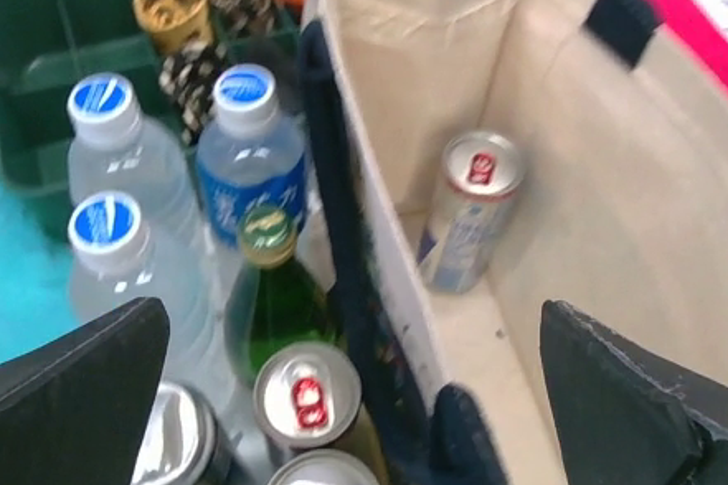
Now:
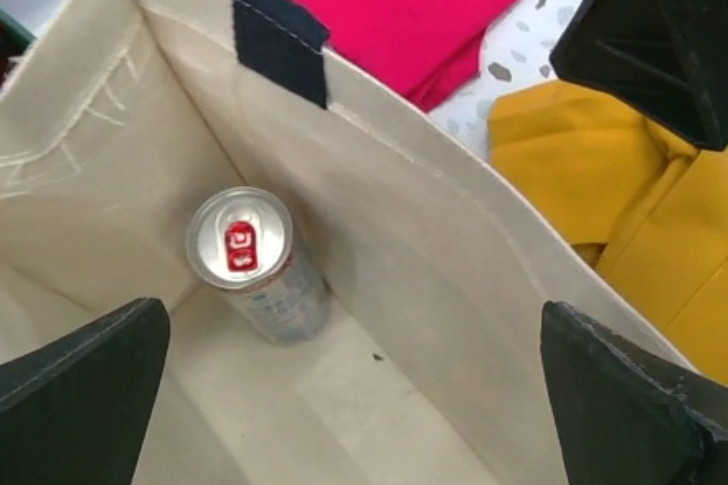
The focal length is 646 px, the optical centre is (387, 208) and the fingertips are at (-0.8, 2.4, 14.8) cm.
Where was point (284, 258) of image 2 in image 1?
[508, 190]
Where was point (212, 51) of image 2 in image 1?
[560, 17]
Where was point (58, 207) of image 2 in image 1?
[404, 72]
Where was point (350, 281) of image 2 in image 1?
[514, 259]
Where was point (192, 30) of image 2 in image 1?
out of view
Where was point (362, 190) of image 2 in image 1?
[609, 149]
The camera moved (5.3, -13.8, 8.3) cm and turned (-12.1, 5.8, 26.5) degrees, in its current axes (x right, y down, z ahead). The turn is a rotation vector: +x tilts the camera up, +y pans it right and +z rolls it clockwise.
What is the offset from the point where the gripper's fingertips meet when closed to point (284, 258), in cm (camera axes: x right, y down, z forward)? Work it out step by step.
Match in image 1: (508, 190)
Lens distortion: small
Corrected for the turn = (508, 190) rotated by (12.1, -5.8, -26.5) degrees = (394, 17)
Shift in y = 17 - 258 = -241 px
Pixels from centre = 17 - 208 = -191 px
Depth = (focal length * move down - pixels from centre * move ahead) / shift = (646 * (-13.8) - (-191) * 8.3) / (-241) = (-8914.8 - (-1585.3)) / (-241) = -7329.5 / (-241) = 30.4 cm
Right of the camera = (x - centre x) * depth / focal length = (284 - 387) * 30.4 / 646 = -4.8 cm
Down from the camera = (y - centre y) * depth / focal length = (258 - 208) * 30.4 / 646 = 2.4 cm
Offset = (right, down, depth) - fingertips = (-4.8, 2.4, 30.4) - (-0.8, 2.4, 14.8) = (-4.0, 0.0, 15.6) cm
Would closing now pinch that exact spot? no
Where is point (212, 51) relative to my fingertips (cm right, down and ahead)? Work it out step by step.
Match in image 1: (560, 17)
Lens distortion: small
Corrected for the turn = (560, 17) rotated by (12.1, -5.8, -26.5) degrees = (363, -184)
Shift in y = -184 - 51 = -235 px
Pixels from centre = -184 - 208 = -392 px
Depth = (focal length * move down - pixels from centre * move ahead) / shift = (646 * (-13.8) - (-392) * 8.3) / (-235) = (-8914.8 - (-3253.6)) / (-235) = -5661.2 / (-235) = 24.1 cm
Right of the camera = (x - centre x) * depth / focal length = (212 - 387) * 24.1 / 646 = -6.5 cm
Down from the camera = (y - centre y) * depth / focal length = (51 - 208) * 24.1 / 646 = -5.9 cm
Offset = (right, down, depth) - fingertips = (-6.5, -5.9, 24.1) - (-0.8, 2.4, 14.8) = (-5.7, -8.3, 9.3) cm
Would closing now pinch that exact spot? no
